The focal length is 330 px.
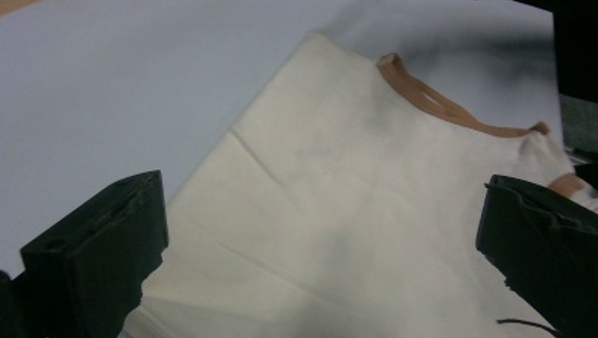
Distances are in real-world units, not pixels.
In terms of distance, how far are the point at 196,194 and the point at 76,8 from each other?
272 mm

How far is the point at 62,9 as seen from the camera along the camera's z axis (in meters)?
0.32

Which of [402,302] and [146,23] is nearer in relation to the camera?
[402,302]

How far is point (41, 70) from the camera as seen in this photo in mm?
260

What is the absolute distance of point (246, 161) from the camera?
0.724ft

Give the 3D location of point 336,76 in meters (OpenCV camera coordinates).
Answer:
(0.033, -0.082, 0.293)

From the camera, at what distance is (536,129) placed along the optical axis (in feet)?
0.91

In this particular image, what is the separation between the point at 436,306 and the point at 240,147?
153mm

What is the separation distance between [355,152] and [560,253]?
17.4 centimetres

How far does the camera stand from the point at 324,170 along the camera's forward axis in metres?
0.22

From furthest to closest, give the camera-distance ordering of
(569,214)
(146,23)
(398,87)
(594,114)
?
(594,114), (146,23), (398,87), (569,214)

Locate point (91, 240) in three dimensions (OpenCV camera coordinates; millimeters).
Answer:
(-39, 13, 60)

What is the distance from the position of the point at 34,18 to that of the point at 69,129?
17.1cm

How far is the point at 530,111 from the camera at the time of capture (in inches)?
11.53

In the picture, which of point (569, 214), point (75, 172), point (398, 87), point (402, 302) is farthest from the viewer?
point (398, 87)

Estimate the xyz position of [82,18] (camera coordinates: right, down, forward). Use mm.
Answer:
(-210, -146, 315)

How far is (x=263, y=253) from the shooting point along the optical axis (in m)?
0.18

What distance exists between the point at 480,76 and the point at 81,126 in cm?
34.5

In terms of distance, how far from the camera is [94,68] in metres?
0.27

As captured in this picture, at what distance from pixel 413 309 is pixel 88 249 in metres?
0.16

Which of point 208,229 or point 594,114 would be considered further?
point 594,114

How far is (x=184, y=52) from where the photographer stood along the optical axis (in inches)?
11.60

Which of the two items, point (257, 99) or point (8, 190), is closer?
point (8, 190)
